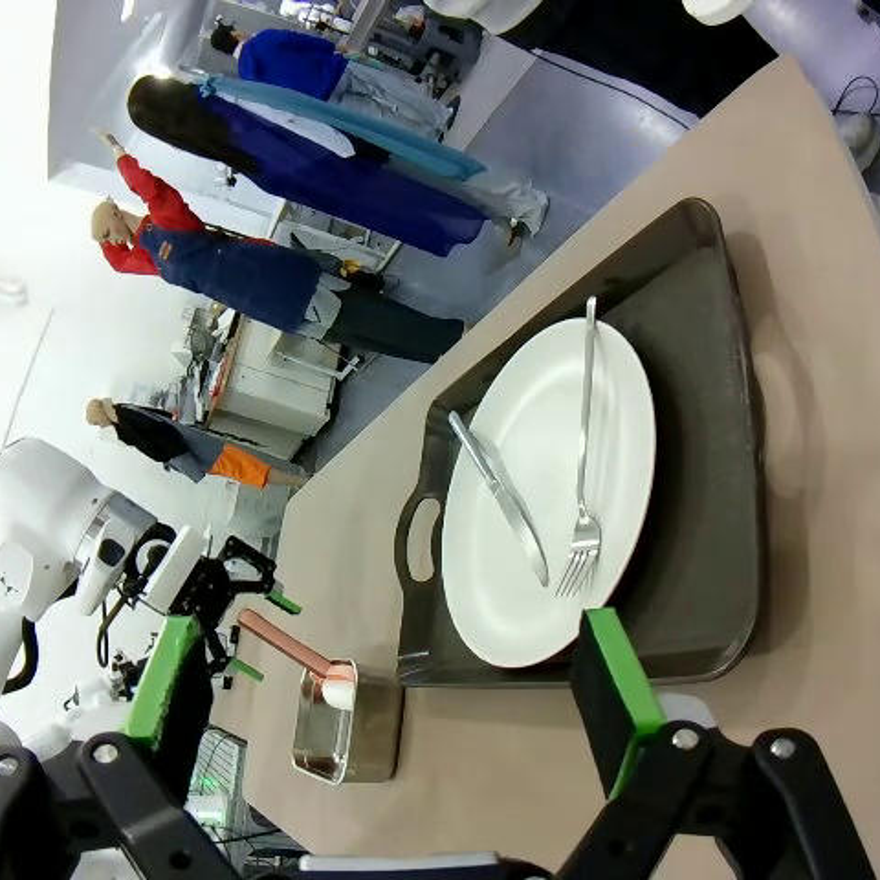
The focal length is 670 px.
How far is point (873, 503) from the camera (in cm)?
24.8
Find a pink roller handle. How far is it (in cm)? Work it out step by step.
Pixel: (270, 633)
Edges: (241, 614), (326, 671)
Size in the image = √((326 - 241)² + (671 - 614)²) = 102 px
Actual size ≈ 10.5 cm
Distance = focal length · actual size / size in the image = 670 · 10.5 / 102 = 69.0 cm
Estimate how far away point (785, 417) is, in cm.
31.0
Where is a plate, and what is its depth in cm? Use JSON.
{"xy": [510, 618], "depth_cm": 46.8}
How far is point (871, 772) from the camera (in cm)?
20.7
